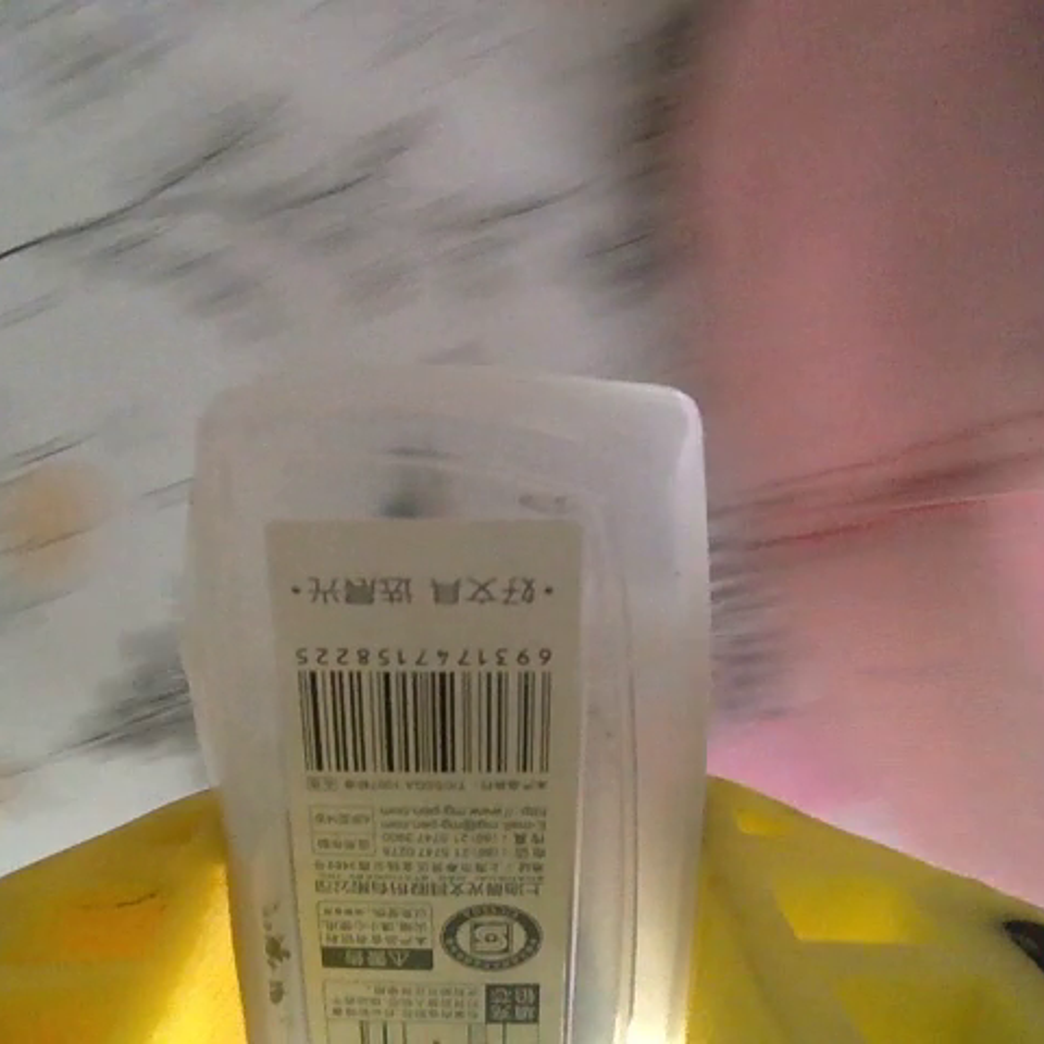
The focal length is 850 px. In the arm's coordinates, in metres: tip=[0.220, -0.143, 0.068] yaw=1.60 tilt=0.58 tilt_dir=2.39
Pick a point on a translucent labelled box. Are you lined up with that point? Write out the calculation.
Translucent labelled box: at (446, 653)
Spot straight below the gripper: (469, 833)
Offset right in the image: about -0.012 m
Offset up in the image: about 0.025 m
Image right, in the arm's axes = (cos(yaw), sin(yaw)) = (cos(1.60), sin(1.60)) = (-0.029, 1.000)
Image up, in the arm's axes = (-sin(yaw), cos(yaw)) = (-1.000, -0.029)
Move = offset right * image right + offset up * image up = -0.012 * (-0.029, 1.000) + 0.025 * (-1.000, -0.029) = (-0.025, -0.013) m
New position = tip + move = (0.220, -0.143) + (-0.025, -0.013) = (0.195, -0.156) m
Length of the move = sqrt((-0.025)^2 + (-0.013)^2) = 0.028 m
Lined up (within 0.02 m)? 0.028 >= 0.02, so no
